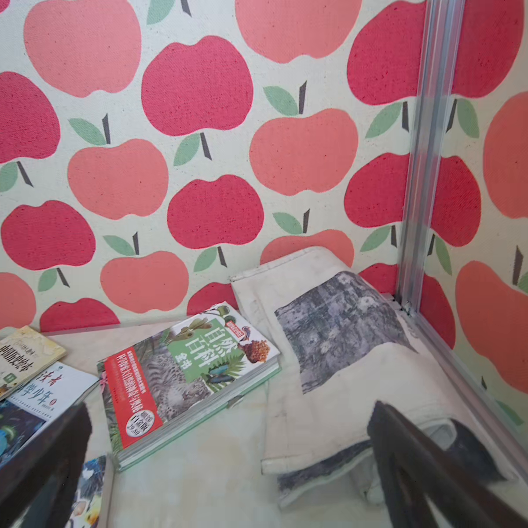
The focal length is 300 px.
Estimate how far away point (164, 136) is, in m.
0.507
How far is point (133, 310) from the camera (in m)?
0.650
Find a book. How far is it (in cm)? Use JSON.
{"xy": [177, 376], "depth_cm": 44.4}
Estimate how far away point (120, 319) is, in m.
0.657
